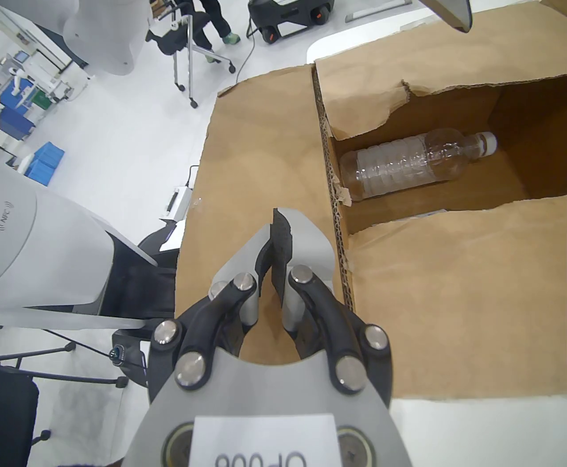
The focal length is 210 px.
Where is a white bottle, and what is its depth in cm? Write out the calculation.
Location: (437, 155)
Opposite edges: (414, 136), (425, 184)
Span in the image = √((425 − 414)² + (184 − 136)²) = 49 px
True span ≈ 6.4 cm
Distance from the camera = focal length × true span ÷ span in the image = 210 × 6.4 ÷ 49 = 27.4 cm
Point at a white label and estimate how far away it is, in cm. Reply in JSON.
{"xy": [300, 440], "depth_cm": 4.4}
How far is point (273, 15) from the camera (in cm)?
156.8
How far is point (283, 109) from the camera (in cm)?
19.9
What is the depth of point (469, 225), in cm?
13.5
